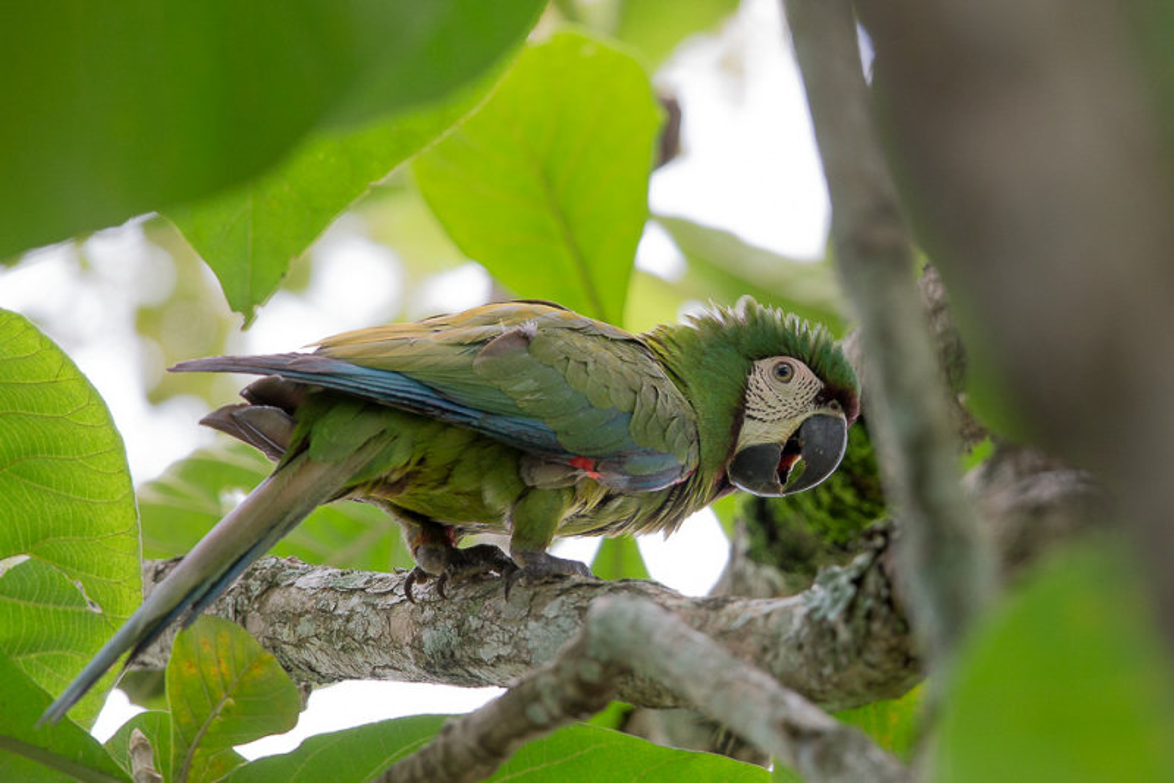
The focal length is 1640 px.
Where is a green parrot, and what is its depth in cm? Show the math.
Pixel: (512, 439)
Edges: (49, 708), (853, 374)
Span in pixels = √((853 - 49)² + (708 - 374)²) = 871 px
Physical span ≈ 40.0 cm
Distance from the camera = focal length · physical span / span in pixels = 1640 · 40.0 / 871 = 75.3 cm
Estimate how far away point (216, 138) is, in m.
0.468
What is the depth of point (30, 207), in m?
0.463
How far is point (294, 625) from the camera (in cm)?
72.0
